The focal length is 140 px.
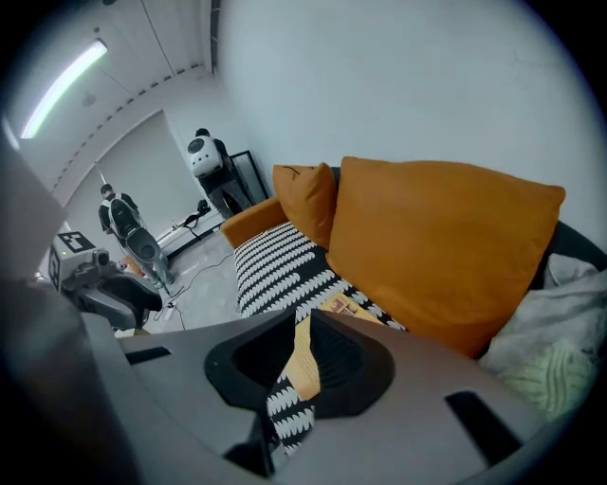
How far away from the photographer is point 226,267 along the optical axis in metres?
1.40

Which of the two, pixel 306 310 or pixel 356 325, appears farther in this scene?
pixel 306 310

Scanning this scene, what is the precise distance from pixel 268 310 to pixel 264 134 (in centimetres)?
141.1

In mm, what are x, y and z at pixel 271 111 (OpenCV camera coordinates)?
(-222, -892, 789)

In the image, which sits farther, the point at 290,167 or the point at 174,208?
the point at 174,208

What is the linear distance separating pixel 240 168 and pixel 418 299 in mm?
2513

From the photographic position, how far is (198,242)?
233.9 cm

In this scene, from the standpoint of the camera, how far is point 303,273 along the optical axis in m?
0.52

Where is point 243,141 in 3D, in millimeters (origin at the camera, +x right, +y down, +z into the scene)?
(-1012, -1643, 2032)

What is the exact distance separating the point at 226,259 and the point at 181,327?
2.783 feet

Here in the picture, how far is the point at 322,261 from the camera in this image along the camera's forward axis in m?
0.54

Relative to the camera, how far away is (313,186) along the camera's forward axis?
0.43m

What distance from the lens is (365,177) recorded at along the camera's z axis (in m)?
0.32

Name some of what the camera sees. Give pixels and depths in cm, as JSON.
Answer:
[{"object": "book", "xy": [346, 306], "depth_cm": 34.7}]

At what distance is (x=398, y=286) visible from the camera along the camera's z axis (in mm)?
264

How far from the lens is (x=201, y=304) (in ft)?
3.46

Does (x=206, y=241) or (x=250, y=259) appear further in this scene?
(x=206, y=241)

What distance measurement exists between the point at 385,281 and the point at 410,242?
10.8 cm
